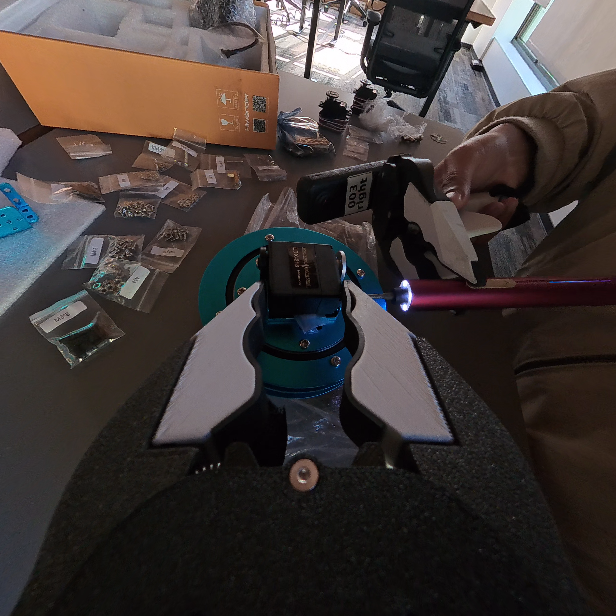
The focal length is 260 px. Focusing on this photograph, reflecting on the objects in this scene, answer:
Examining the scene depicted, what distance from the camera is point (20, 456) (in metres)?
0.159

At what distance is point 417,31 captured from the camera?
62.52 inches

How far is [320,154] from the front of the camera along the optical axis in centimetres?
39.8

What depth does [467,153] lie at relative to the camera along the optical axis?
0.217 meters

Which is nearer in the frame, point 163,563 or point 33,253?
point 163,563

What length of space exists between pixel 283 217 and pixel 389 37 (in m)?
2.116

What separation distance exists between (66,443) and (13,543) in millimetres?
49

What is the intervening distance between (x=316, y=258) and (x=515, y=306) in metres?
0.127

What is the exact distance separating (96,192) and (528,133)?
0.424 meters

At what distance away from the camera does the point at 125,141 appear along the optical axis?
0.330m

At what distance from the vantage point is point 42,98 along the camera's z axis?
294mm

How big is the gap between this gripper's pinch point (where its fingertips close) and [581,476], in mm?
244

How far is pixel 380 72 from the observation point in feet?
5.764

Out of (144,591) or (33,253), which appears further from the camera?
(33,253)

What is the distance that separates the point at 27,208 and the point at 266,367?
0.292 metres

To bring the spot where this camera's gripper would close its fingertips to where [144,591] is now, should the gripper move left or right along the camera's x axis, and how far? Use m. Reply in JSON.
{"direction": "left", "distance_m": 0.024}

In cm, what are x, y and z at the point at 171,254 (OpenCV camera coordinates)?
(-13.4, -5.2, 25.4)

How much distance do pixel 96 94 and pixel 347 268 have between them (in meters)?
0.363

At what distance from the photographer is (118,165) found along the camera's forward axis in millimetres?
306

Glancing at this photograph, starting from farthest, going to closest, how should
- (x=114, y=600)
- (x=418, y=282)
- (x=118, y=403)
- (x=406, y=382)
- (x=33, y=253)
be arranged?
(x=33, y=253) → (x=118, y=403) → (x=418, y=282) → (x=406, y=382) → (x=114, y=600)

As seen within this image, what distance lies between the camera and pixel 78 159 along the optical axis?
299mm

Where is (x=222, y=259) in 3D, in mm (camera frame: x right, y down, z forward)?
(-58, -33, 175)

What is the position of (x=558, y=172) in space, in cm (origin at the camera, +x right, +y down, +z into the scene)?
(23.3, -12.6, 24.0)

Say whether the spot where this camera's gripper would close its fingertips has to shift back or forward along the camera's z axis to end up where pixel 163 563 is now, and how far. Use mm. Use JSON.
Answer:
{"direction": "back", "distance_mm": 112}

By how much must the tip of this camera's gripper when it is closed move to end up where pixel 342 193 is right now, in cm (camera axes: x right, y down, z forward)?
(3.4, -9.8, 10.1)

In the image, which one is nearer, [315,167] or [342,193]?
[342,193]

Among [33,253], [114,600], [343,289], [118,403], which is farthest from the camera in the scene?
[33,253]
